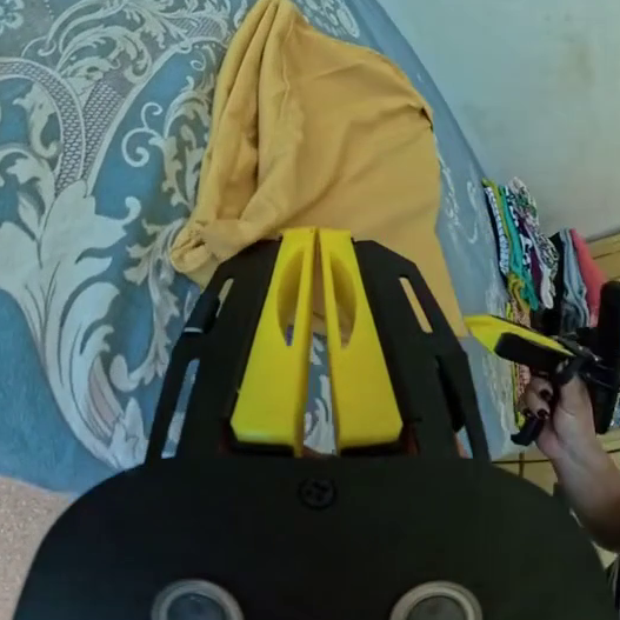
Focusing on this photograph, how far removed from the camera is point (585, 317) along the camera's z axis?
1076 mm

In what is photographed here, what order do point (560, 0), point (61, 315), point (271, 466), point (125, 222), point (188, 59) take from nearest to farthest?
point (271, 466), point (61, 315), point (125, 222), point (188, 59), point (560, 0)

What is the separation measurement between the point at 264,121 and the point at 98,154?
0.387 ft

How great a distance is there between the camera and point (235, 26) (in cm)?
22.1

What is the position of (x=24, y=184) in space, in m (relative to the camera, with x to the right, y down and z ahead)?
(-0.131, -0.049, 0.108)

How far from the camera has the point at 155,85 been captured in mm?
162

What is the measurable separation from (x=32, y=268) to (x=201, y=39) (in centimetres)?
21.1

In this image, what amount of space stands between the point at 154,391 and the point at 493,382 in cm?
64.9

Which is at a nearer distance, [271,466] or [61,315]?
[271,466]

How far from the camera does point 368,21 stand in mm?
492

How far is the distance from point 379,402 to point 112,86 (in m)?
0.208

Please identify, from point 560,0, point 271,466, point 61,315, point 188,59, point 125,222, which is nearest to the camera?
point 271,466

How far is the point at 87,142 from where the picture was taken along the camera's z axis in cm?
13.1

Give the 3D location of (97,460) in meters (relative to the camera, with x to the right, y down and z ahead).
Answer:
(-0.096, 0.074, 0.127)

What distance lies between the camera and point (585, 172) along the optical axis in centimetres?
102.1

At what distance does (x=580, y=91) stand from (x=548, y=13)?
1.072 ft

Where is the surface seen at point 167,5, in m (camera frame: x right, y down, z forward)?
(-0.117, -0.230, 0.168)

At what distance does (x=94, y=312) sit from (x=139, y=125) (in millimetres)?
109

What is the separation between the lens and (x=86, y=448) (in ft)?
0.405

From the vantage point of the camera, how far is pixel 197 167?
0.606ft

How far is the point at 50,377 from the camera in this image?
114 mm

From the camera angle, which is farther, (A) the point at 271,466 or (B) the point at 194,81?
(B) the point at 194,81

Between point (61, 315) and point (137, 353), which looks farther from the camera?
point (137, 353)
